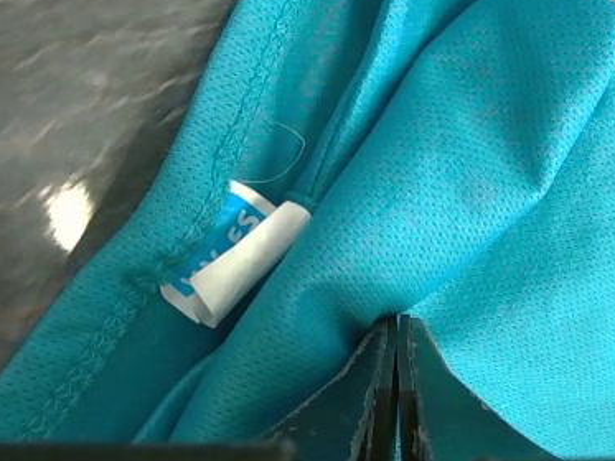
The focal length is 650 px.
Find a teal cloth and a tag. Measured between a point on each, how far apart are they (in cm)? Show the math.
Teal cloth: pixel (500, 190), depth ≈ 13.7 cm
Tag: pixel (244, 209), depth ≈ 12.2 cm
Gap in the image plane ≈ 5.1 cm
Depth gap = 13.7 - 12.2 = 1.5 cm
Distance = sqrt(gap in the image plane^2 + depth gap^2) = sqrt(5.1^2 + 1.5^2) = 5.3 cm
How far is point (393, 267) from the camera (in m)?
0.129
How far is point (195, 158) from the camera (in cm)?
11.6
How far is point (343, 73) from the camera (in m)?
0.136
